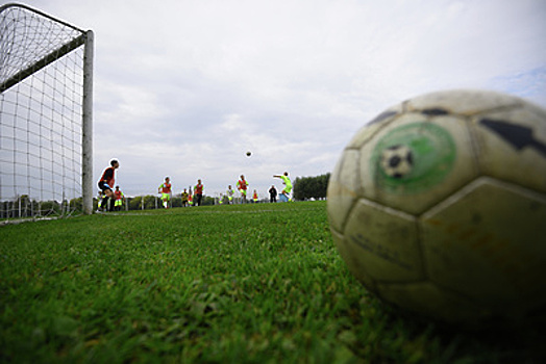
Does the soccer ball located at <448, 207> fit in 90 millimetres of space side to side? Nope
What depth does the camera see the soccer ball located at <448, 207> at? 292 millimetres
